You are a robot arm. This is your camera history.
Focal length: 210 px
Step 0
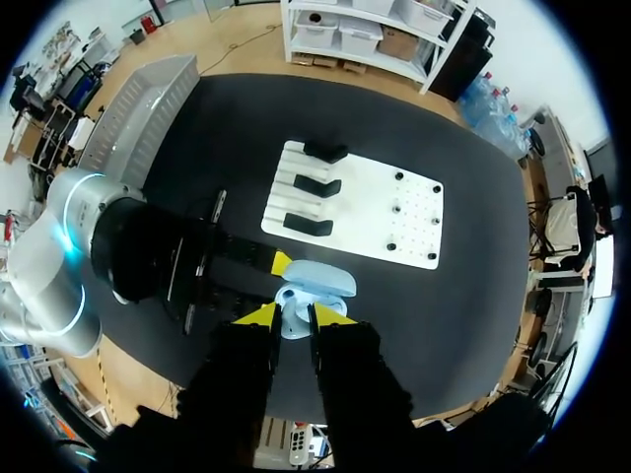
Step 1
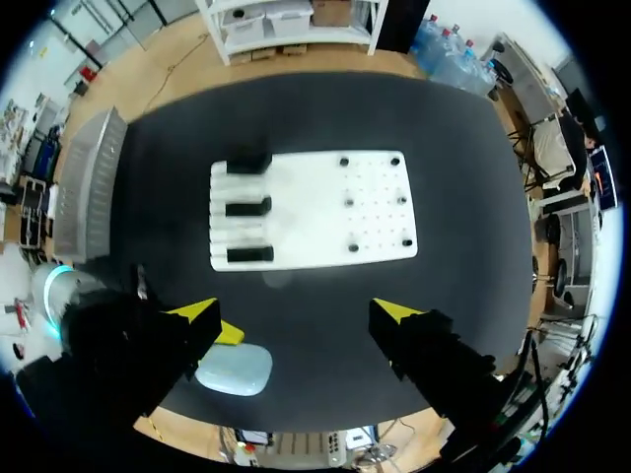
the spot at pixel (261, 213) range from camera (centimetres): 26
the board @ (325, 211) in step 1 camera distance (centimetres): 28
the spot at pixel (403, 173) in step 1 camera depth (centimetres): 28
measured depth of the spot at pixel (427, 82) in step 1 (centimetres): 30
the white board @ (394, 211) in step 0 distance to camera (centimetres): 31
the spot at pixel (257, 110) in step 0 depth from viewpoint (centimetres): 35
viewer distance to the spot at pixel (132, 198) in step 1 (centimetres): 30
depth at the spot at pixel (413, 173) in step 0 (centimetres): 32
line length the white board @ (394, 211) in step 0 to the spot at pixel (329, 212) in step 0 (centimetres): 11
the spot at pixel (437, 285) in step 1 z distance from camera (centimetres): 27
